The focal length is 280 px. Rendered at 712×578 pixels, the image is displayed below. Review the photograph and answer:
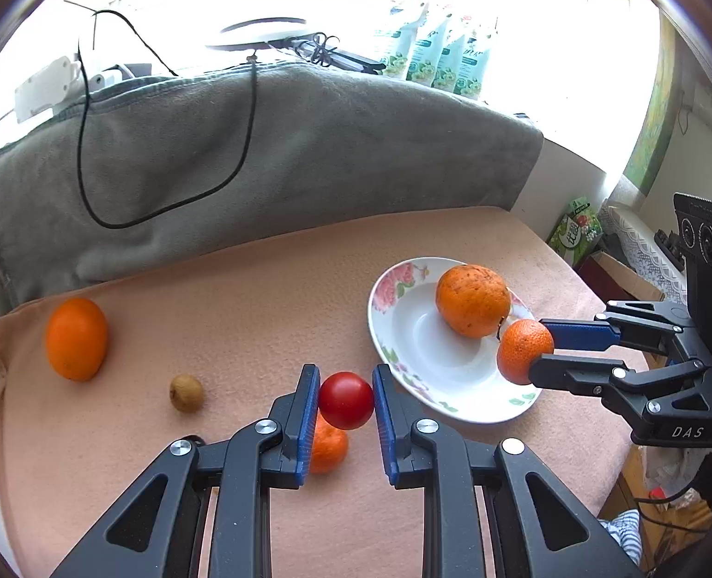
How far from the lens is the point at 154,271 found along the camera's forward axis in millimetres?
246

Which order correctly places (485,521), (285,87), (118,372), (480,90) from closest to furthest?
(485,521) → (118,372) → (285,87) → (480,90)

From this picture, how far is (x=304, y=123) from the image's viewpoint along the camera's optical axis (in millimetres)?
222

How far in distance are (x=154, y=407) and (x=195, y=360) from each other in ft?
0.174

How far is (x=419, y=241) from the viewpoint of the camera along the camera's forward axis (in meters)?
0.351

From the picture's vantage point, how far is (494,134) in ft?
1.110

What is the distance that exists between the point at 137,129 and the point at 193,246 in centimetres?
12.7

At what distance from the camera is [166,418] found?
16.0 centimetres

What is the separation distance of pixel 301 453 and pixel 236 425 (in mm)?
132

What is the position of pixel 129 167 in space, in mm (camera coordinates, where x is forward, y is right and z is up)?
(163, -186, 104)

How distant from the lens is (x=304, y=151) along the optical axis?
23.4 centimetres

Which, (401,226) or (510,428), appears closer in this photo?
(510,428)

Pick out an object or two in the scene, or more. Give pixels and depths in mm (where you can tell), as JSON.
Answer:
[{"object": "big orange", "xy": [76, 338]}, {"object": "black cable", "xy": [166, 209]}, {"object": "red cherry tomato", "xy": [345, 399], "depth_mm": 106}, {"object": "flowered plate", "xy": [400, 316], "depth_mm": 251}, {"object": "grey blanket", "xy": [283, 168], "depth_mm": 235}]

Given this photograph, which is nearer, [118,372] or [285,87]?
[118,372]

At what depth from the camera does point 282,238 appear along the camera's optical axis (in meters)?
0.304

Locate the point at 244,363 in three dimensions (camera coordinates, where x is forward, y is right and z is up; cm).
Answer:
(20.6, -8.8, -5.9)

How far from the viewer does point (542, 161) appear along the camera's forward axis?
451 mm

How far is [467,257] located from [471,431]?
0.757 feet
